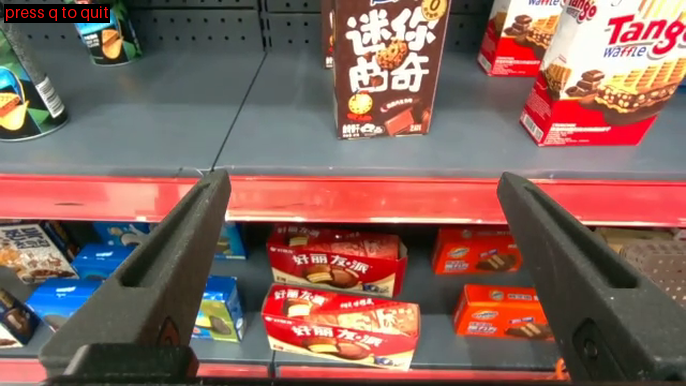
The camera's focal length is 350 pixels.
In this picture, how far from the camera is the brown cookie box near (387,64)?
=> 28.9 cm.
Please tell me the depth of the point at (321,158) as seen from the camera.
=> 31.0 cm.
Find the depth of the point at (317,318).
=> 51.6 cm.
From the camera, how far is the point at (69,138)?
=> 33.8 cm.
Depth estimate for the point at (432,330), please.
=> 60.1 cm.
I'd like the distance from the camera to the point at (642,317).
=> 6.9 cm.
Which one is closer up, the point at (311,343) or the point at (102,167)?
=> The point at (102,167).
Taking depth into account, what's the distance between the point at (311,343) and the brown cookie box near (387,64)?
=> 44.0 cm.
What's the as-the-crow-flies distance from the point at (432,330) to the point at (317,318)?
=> 21.8 cm.
